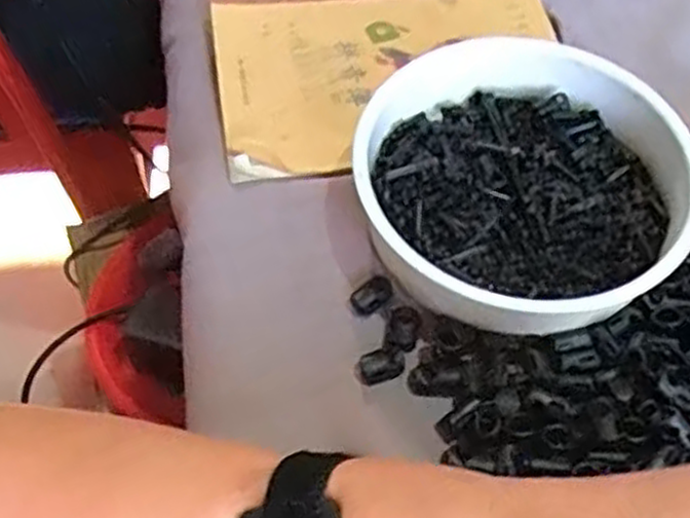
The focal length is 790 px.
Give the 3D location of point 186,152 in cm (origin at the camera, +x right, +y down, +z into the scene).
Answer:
(-9.0, -6.1, 45.5)

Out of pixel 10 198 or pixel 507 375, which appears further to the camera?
pixel 10 198

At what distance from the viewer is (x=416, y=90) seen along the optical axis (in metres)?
0.418

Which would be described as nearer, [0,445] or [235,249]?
[0,445]

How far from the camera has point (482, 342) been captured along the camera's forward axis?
0.361 metres

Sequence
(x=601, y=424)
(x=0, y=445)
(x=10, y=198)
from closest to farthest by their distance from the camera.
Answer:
(x=0, y=445) < (x=601, y=424) < (x=10, y=198)

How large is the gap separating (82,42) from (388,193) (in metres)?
0.376

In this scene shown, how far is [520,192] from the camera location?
39.6 cm

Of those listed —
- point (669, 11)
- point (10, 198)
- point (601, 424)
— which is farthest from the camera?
point (10, 198)

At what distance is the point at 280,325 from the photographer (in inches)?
14.89

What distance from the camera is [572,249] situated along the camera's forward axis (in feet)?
1.237

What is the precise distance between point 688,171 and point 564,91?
8.5 cm

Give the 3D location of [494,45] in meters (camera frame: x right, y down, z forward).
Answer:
(0.079, -0.113, 0.420)

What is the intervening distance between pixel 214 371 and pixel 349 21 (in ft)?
0.801

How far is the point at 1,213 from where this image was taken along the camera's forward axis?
3.610 ft

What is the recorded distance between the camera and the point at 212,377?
361mm

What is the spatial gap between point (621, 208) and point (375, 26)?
0.194 meters

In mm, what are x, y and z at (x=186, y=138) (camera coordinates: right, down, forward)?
(-92, -70, 462)

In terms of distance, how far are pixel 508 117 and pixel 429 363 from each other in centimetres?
14.6

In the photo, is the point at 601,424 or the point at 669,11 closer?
the point at 601,424

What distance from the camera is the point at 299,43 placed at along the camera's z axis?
47.9 cm

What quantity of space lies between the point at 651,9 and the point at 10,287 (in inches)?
33.22

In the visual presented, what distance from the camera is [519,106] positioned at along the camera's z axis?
0.428m
